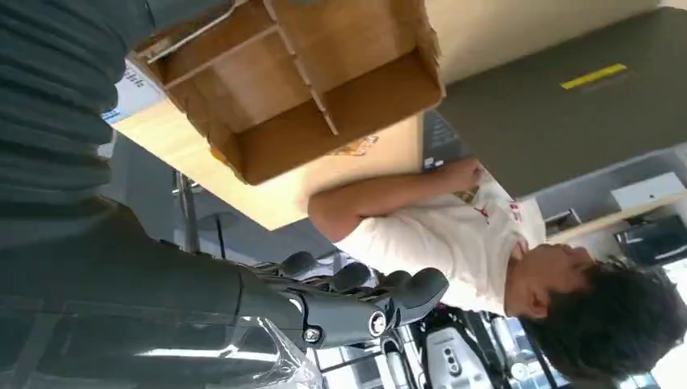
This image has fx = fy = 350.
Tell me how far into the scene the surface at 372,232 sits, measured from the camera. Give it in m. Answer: 0.64 meters
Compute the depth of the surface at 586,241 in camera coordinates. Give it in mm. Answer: 2227 millimeters
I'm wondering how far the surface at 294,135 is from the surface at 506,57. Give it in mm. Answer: 387 millimeters
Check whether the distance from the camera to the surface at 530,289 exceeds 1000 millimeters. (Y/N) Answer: N
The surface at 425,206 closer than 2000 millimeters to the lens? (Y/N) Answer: Y
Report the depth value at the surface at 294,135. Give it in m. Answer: 0.33 meters
